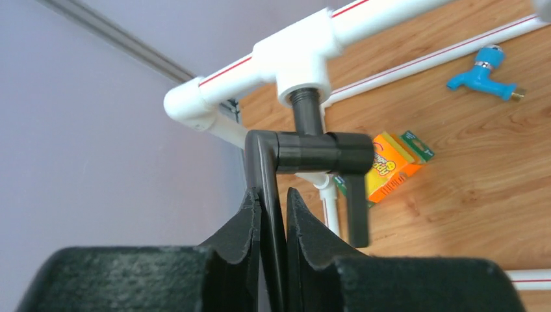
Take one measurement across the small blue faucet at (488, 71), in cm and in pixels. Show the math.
Real size ≈ 7.5 cm
Edges: (485, 92), (494, 45)
Apparent size = sqrt((494 - 485)^2 + (92 - 45)^2) = 48 px
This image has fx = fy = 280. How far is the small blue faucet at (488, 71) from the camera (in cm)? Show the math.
Distance = focal length * real size / apparent size = 280 * 7.5 / 48 = 43.8 cm
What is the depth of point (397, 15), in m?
0.17
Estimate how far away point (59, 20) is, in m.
0.49
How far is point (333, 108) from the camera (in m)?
0.63
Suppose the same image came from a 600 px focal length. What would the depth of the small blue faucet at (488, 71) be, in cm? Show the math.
Distance = focal length * real size / apparent size = 600 * 7.5 / 48 = 93.8 cm
